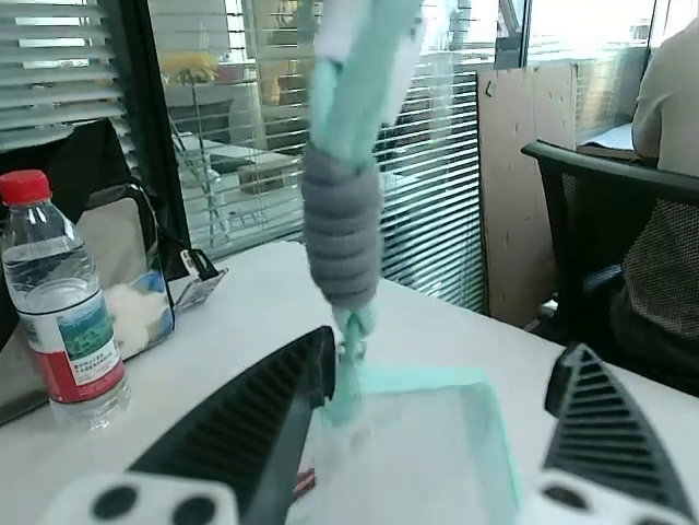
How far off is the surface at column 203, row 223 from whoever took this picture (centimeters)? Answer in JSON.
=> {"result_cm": 74.8}
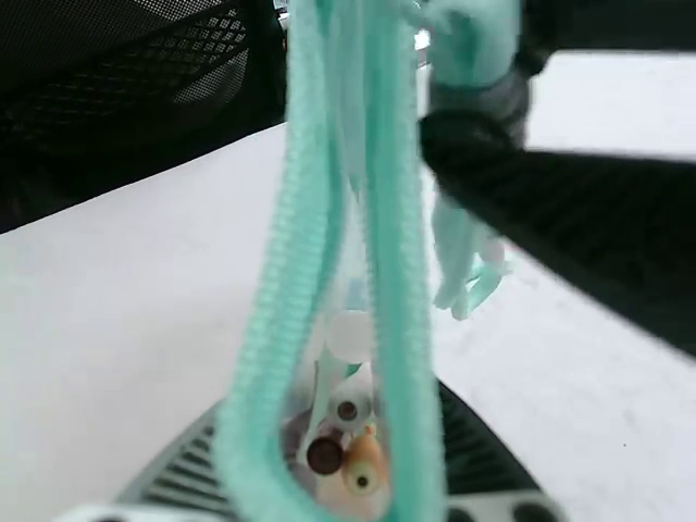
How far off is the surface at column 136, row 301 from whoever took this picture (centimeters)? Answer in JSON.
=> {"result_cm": 31.6}
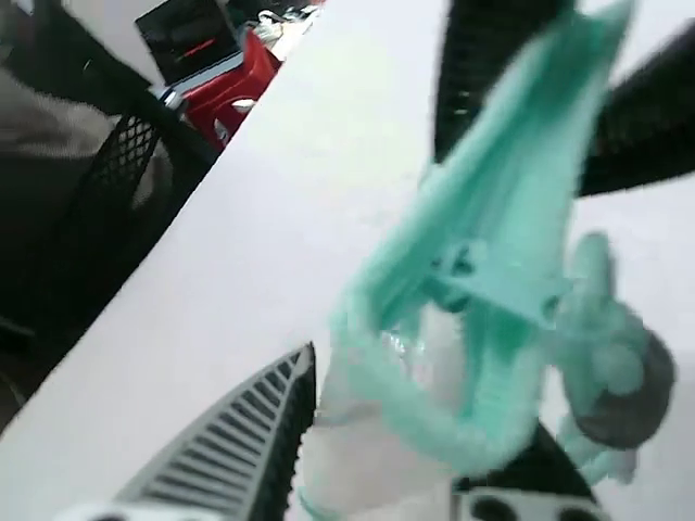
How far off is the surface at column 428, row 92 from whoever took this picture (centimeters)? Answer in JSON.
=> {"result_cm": 43.0}
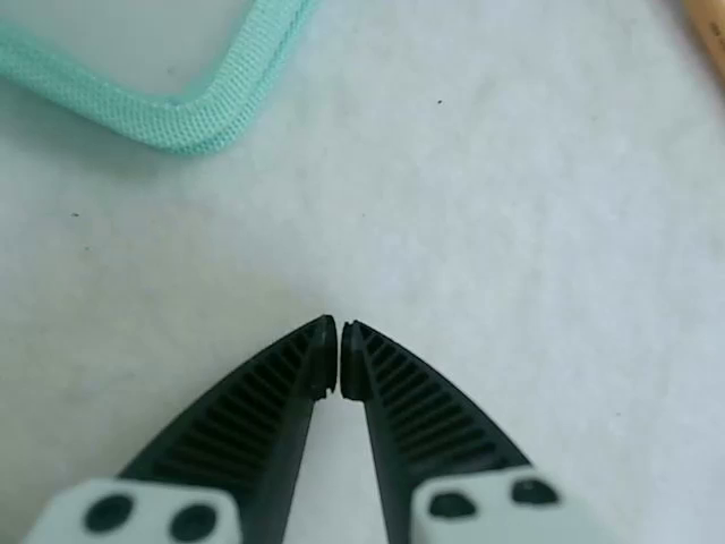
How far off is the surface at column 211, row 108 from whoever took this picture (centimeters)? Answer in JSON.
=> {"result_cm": 14.8}
